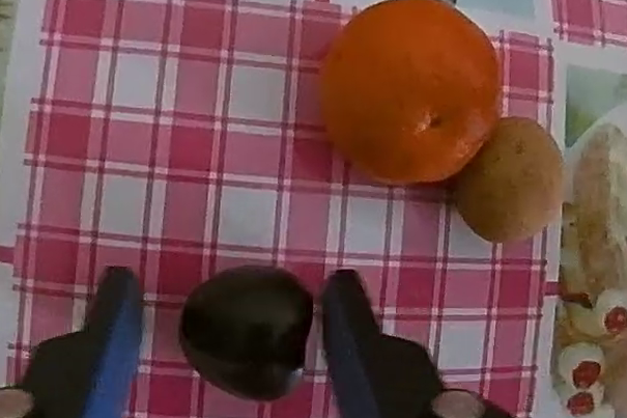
Input: A scanner reads this picture one horizontal line at a time, beginning with the top line. Which of the small brown fruit near (509,178) or the small dark fruit near (245,332) does it reach first?
[A] the small dark fruit
[B] the small brown fruit
Output: [B]
Input: If you edit the photo so the small dark fruit near (245,332) and the small brown fruit near (509,178) trade places, would the small brown fruit near (509,178) then be on the left or right of the small dark fruit near (245,332)?
[A] right
[B] left
Output: [B]
Input: In a horizontally flipped copy of this photo, which side of the small brown fruit near (509,178) would the small dark fruit near (245,332) be on: left or right?
[A] left
[B] right
Output: [B]
